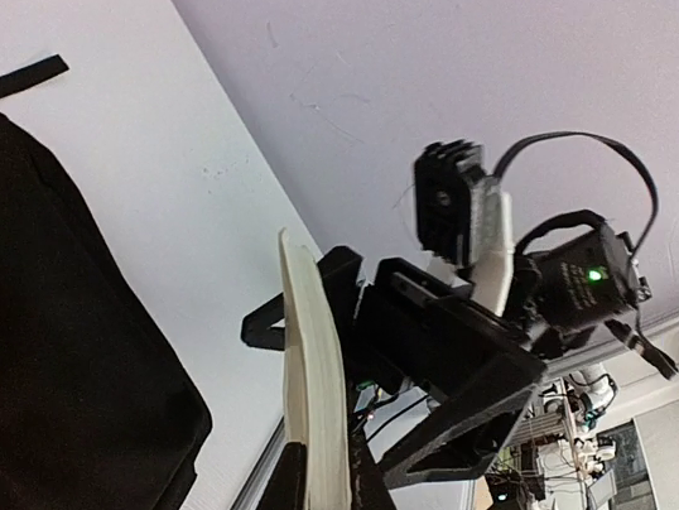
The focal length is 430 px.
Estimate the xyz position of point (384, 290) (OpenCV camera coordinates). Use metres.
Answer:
(0.026, 0.021, 0.251)

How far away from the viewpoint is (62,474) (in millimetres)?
172

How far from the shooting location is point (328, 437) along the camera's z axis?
8.4 cm

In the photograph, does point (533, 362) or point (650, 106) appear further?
point (650, 106)

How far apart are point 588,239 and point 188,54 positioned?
0.619 m

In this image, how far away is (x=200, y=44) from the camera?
0.656 metres

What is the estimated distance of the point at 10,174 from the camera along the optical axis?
202 mm

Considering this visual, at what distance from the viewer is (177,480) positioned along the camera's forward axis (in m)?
0.250

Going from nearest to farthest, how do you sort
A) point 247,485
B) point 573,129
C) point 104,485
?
point 104,485 < point 247,485 < point 573,129

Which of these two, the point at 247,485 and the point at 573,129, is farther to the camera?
the point at 573,129

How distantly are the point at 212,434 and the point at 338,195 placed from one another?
44.2 cm

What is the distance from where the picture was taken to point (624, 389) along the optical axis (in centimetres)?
419.1

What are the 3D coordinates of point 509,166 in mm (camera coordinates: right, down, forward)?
(260, -134, 613)

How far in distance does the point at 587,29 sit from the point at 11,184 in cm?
69.1

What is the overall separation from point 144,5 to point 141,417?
0.605 metres

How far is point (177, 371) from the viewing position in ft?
0.880

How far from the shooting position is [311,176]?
2.324ft

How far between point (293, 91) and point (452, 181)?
1.761ft

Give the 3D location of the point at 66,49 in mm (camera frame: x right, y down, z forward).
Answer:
(-317, -235, 389)

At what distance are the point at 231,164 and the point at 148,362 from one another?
402 millimetres

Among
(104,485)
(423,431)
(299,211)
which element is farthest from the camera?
(299,211)

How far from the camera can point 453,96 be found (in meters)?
0.598

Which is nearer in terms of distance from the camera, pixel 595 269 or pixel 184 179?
pixel 595 269
